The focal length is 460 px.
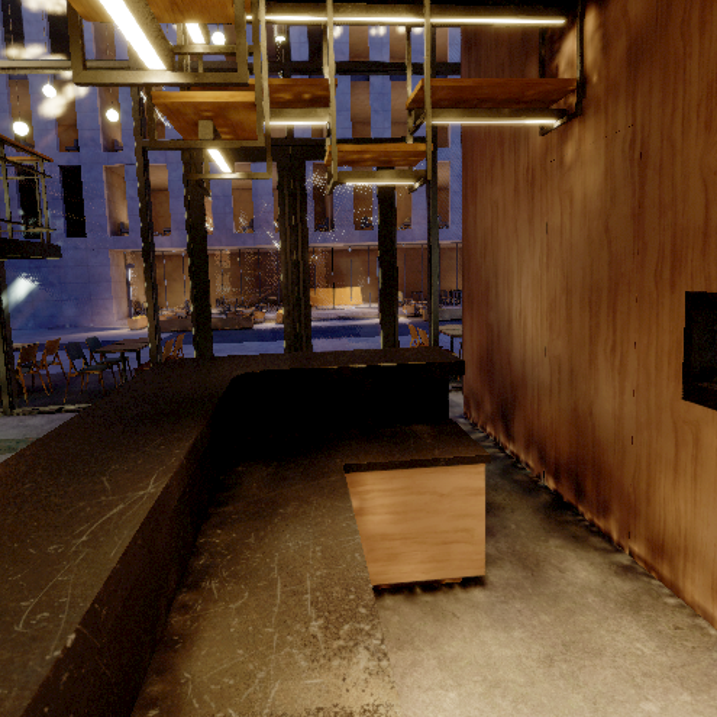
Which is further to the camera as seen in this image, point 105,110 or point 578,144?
point 105,110

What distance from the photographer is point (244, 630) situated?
1373mm

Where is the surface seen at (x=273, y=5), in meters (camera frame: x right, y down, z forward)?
(-0.55, -2.27, 2.76)

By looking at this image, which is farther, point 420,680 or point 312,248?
point 312,248

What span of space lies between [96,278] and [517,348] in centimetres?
2277

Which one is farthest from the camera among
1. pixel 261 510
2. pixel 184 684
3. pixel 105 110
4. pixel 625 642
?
pixel 105 110

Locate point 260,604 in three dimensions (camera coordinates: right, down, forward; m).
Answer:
(-0.30, 0.74, 1.47)

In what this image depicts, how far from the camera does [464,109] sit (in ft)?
9.98

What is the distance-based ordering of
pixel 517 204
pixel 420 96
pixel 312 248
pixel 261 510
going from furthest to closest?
pixel 312 248
pixel 517 204
pixel 420 96
pixel 261 510

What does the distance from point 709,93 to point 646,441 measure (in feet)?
6.05

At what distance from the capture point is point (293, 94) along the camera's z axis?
113 inches

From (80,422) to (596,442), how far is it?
312 cm

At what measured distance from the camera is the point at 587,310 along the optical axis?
3.25 m

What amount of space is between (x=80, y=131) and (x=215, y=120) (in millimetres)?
24085

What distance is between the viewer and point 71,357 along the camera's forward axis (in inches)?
269

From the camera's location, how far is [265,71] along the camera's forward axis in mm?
2518

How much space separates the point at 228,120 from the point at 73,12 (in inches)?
39.0

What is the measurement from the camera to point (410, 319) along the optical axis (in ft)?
69.6

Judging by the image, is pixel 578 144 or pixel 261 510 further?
pixel 578 144

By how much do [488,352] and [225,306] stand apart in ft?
67.0

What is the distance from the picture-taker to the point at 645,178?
2.61 m

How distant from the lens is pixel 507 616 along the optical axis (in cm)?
257

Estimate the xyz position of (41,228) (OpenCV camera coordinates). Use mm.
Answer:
(-3960, -1636, 5476)
